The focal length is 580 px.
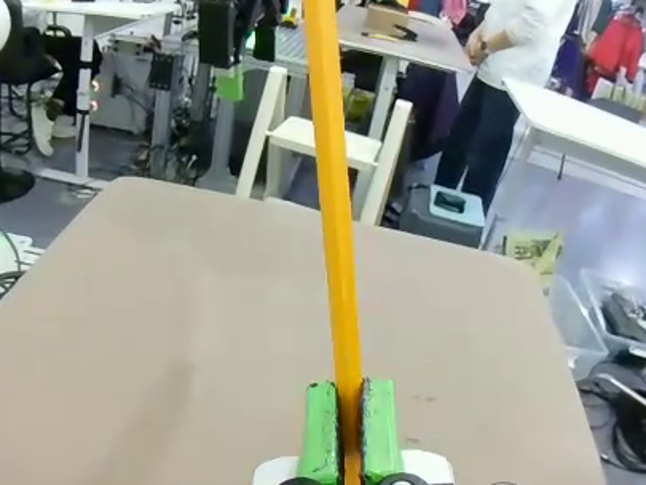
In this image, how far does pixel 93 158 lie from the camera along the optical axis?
2738 mm

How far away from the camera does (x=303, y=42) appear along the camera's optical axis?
2459 mm

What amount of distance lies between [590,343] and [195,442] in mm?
1955

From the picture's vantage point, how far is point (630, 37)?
194.99 inches

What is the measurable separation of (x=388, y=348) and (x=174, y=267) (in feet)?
0.794

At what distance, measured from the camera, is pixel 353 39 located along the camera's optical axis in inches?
80.21

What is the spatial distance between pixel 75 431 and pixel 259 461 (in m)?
0.144

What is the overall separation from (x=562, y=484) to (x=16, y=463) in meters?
0.441

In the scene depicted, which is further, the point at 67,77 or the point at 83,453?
the point at 67,77

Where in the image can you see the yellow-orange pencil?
(332, 182)

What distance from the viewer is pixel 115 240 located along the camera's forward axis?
0.631 m

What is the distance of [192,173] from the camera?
2431 millimetres

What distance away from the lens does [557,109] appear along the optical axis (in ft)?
6.015

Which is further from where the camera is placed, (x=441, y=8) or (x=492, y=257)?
(x=441, y=8)

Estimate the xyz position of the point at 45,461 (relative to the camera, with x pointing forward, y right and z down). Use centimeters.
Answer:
(36.6, -20.4, 15.5)

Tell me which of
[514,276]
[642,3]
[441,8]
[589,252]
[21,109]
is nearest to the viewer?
[514,276]

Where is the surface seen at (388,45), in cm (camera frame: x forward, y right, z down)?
(206.5, 23.7, -73.7)

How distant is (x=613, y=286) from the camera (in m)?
2.420
